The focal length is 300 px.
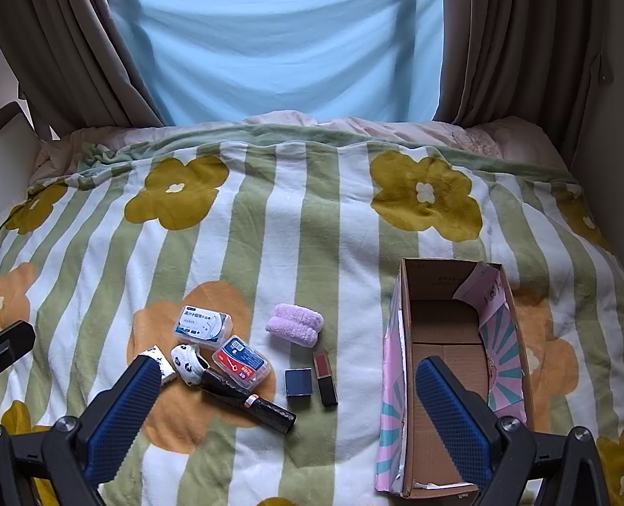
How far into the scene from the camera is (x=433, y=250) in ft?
1.574

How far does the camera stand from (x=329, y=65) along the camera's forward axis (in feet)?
2.834

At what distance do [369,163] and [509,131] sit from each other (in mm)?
491

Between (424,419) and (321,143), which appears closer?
(424,419)

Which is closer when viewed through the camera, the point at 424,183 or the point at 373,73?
the point at 424,183

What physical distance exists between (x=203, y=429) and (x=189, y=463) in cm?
5.4

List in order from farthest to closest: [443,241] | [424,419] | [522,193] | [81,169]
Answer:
[81,169] → [522,193] → [443,241] → [424,419]

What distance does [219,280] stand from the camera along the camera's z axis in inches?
19.26

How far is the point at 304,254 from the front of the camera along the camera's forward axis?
0.511 m

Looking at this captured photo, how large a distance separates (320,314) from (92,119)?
3.429ft

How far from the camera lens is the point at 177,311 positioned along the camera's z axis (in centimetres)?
45.9

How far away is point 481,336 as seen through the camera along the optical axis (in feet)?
1.332

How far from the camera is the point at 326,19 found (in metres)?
0.742

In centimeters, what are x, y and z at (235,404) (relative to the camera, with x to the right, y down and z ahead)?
(-9.8, 20.0, 35.4)

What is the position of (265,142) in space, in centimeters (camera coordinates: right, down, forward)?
(-10.7, -26.5, 68.5)

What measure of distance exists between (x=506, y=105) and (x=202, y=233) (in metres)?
0.932

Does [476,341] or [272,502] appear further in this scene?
[476,341]

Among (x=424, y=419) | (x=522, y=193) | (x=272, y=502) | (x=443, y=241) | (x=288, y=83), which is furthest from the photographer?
(x=288, y=83)

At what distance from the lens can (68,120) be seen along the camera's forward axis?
0.771 meters

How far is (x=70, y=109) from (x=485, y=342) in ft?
4.466

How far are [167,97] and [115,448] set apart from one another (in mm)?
1172

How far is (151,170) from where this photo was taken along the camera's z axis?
2.248 feet

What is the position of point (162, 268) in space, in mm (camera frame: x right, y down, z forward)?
(-269, 26, 497)
